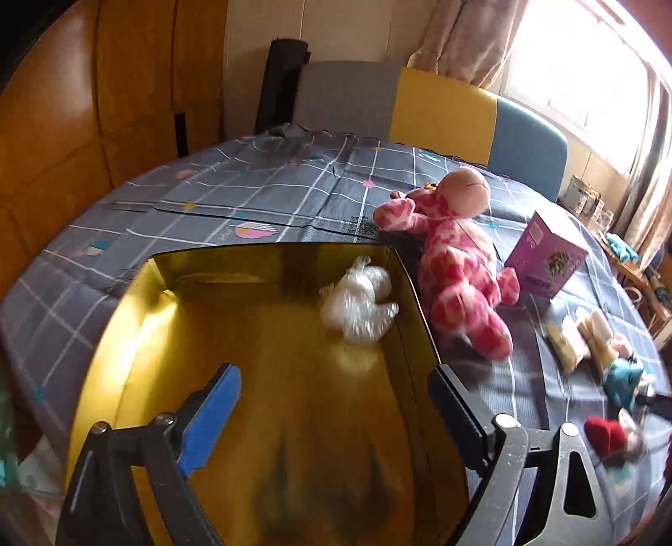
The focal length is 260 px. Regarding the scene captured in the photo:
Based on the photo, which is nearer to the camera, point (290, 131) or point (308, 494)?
point (308, 494)

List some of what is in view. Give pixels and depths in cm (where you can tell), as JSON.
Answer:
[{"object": "gold tin box", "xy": [126, 336], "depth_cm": 19.2}, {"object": "crumpled clear plastic bag", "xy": [361, 305]}, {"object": "pink giraffe plush", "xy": [462, 269], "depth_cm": 21.3}]

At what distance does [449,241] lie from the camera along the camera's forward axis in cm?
24.1

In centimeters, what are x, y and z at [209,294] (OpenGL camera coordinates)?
(-13.8, -0.2, -26.4)

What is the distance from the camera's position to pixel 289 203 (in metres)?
0.415

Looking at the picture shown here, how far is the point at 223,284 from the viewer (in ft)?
0.904

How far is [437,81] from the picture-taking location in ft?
2.066

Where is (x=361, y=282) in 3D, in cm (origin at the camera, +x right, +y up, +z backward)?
(2.4, 0.9, -22.9)

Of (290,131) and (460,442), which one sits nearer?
(460,442)

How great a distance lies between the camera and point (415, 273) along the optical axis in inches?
12.65

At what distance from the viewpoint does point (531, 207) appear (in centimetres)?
53.0

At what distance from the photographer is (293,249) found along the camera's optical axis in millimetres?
256

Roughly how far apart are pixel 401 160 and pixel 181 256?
0.580m

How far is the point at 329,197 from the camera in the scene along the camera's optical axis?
446 millimetres

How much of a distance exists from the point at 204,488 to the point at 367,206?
1.494 feet

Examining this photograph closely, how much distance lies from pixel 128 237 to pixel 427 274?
0.467 metres

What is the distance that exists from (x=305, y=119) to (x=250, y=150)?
30.5cm

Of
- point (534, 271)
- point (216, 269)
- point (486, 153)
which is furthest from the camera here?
point (486, 153)
